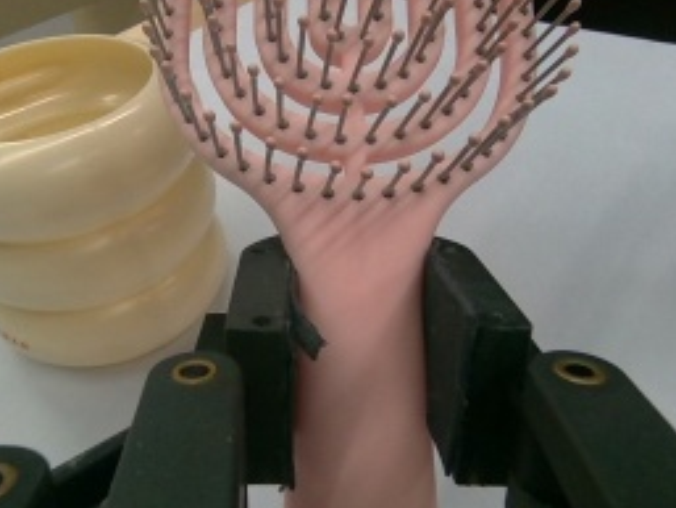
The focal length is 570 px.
From the look of it, the pink vented hairbrush located at (353, 106) is 0.090 metres from the camera.
The estimated depth of the surface at (130, 93) from the camera is 0.220 metres.
A string stretched from the surface at (96, 80) to the pink vented hairbrush located at (353, 106) would measure 0.174 metres.
Looking at the surface at (101, 485) and the surface at (298, 409), the camera sits closer to the surface at (101, 485).
Straight-line distance, the surface at (298, 409) to the surface at (437, 348): 0.025 metres.
